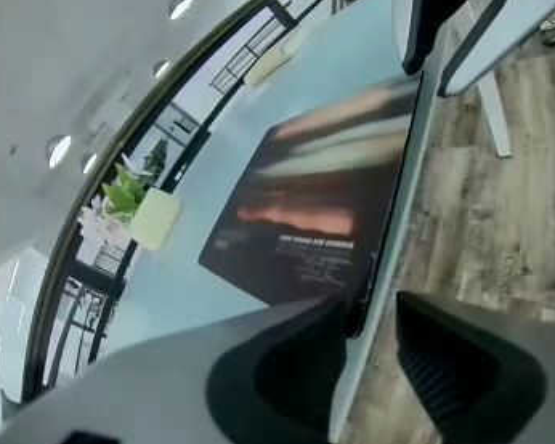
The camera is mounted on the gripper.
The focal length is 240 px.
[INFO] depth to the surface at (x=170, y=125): 609 cm
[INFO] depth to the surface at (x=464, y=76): 9 cm
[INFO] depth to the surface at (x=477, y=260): 64 cm
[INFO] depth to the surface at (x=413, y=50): 11 cm
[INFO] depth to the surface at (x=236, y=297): 20 cm
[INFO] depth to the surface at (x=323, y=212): 15 cm
